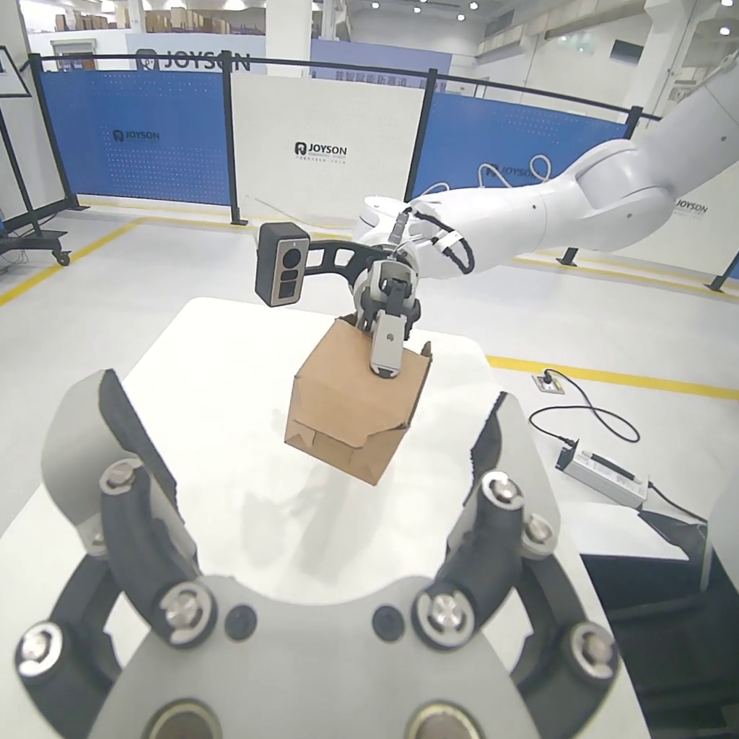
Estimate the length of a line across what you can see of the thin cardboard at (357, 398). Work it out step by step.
Actual size ≈ 7.9 cm
Edge pixels: (295, 377), (411, 417)
Size in the image = √((411 − 295)² + (417 − 377)²) = 123 px
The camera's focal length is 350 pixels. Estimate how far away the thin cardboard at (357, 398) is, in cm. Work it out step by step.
Depth = focal length × actual size / size in the image = 350 × 7.9 / 123 = 22.5 cm
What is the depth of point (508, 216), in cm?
35.4
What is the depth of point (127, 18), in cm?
304.6
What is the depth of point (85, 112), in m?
2.614
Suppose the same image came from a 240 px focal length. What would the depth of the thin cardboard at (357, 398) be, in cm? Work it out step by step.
Depth = focal length × actual size / size in the image = 240 × 7.9 / 123 = 15.4 cm
